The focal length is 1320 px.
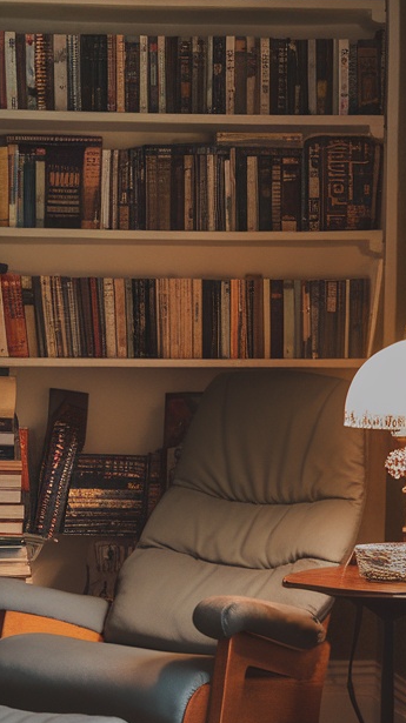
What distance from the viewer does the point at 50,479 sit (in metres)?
3.62

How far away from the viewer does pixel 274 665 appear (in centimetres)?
271

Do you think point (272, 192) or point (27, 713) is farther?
point (272, 192)

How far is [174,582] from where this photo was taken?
10.4 ft

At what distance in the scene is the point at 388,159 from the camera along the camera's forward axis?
12.2 feet

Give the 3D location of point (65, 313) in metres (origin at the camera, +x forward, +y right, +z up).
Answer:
(3.62, -0.38, 0.13)

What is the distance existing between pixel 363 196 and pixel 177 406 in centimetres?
78

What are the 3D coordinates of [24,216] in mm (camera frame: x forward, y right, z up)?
(3621, -489, 393)

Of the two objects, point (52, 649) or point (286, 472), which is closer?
point (52, 649)

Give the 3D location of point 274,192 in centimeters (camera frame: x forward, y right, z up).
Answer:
(370, 20, 46)

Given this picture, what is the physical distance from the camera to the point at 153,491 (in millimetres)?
3711

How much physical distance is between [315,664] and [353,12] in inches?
72.6

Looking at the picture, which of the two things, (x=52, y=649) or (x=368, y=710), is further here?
(x=368, y=710)

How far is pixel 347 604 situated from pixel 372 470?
40 cm

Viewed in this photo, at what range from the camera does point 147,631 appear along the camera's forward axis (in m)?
3.08

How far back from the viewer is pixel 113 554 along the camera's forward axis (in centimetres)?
365

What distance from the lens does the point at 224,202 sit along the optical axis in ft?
12.1

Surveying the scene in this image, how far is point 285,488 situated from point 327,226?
0.81m

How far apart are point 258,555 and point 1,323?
0.98m

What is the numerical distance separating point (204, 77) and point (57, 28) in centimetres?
44

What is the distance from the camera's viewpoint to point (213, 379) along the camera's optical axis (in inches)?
145
